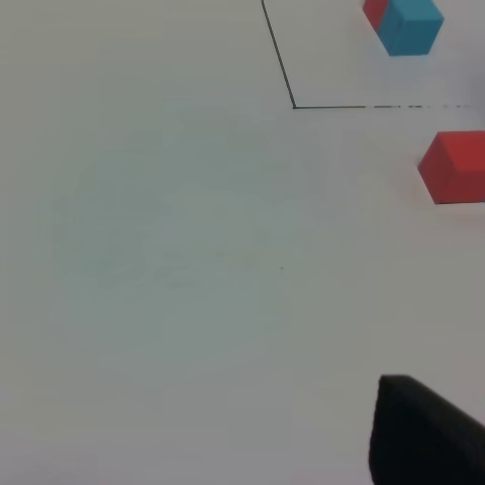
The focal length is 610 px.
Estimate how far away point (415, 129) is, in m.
0.556
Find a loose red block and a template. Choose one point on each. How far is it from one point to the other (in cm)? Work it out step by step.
Loose red block: at (456, 167), depth ≈ 47.5 cm
Template: at (334, 66), depth ≈ 62.0 cm
Gap in the image plane ≈ 12.9 cm
Depth gap = 62.0 - 47.5 = 14.5 cm
Total distance = √(gap in the image plane² + depth gap²) = √(12.9² + 14.5²) = 19.4 cm
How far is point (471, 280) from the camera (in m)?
0.443
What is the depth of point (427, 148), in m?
0.541
